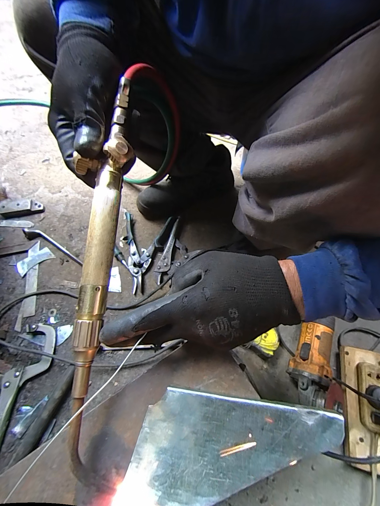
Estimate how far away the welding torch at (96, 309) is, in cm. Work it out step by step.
Opposite edges: (121, 80), (104, 492)
Real span: about 39.2 cm
Span in pixels = sqrt((121 - 104)^2 + (492 - 80)^2) = 412 px
Focal length: about 220 px
Distance = focal length * real span / span in pixels = 220 * 39.2 / 412 = 20.9 cm
